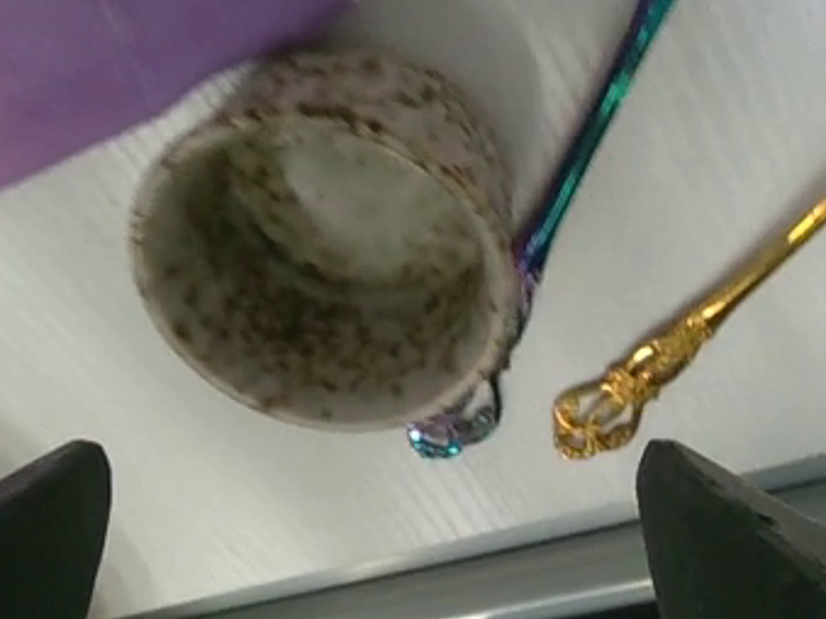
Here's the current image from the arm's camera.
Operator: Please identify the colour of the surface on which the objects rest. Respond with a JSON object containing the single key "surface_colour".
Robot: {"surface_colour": "white"}
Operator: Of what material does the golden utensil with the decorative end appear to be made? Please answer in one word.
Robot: Metal
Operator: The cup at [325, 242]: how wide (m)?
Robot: My estimate is 0.069 meters.
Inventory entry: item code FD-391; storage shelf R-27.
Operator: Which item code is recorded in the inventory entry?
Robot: The recorded item code is FD-391.
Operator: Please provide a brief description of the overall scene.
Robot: A speckled, round, open vessel rests on a pale surface, with a purple item beside it in the upper left corner. Two slender utensils with ornate ends lie nearby, one golden and the other an iridescent blend of teal, blue and purple. Two dark gripper fingers are visible at the lower edges of the view.
